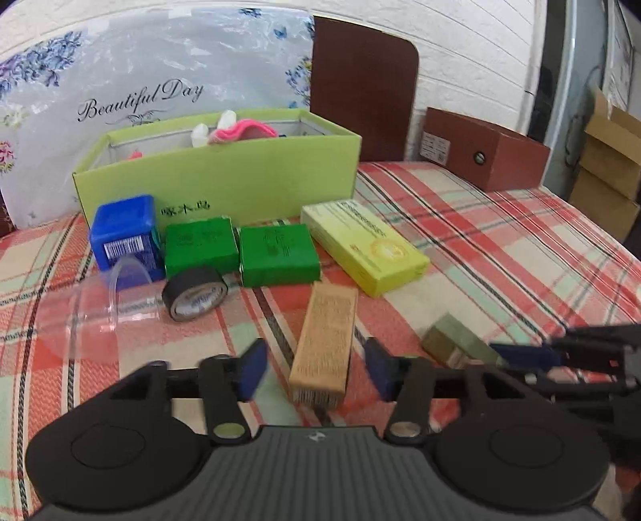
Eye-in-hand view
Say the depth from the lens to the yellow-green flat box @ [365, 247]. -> 254 millimetres
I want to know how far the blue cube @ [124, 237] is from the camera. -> 184 millimetres
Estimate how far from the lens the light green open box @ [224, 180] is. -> 252 millimetres
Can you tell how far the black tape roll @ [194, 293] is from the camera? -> 191 millimetres
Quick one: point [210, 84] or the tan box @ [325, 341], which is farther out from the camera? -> Point [210, 84]
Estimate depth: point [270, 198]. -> 286 millimetres
